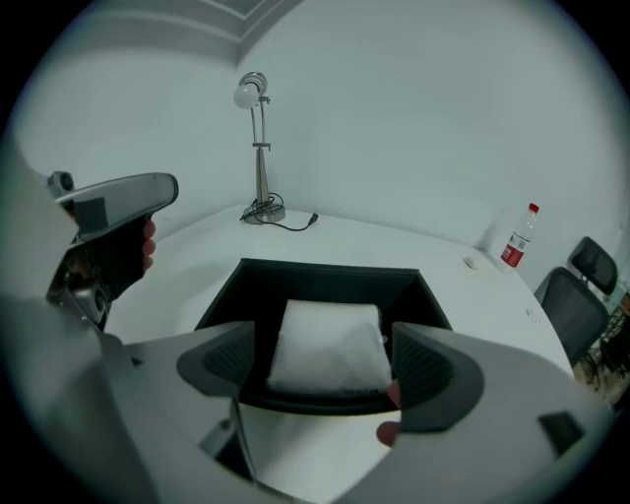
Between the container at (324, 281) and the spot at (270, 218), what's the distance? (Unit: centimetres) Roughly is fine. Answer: It comes to 38 centimetres.
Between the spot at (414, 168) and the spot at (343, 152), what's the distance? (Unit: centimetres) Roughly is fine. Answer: It comes to 23 centimetres.
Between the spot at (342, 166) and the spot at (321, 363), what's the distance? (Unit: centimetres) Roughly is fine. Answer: It comes to 52 centimetres.
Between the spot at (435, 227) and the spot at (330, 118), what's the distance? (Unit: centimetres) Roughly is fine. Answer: It comes to 51 centimetres.
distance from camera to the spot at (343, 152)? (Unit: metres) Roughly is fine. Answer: It's 0.43 metres away.
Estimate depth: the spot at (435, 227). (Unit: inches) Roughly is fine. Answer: The depth is 17 inches.
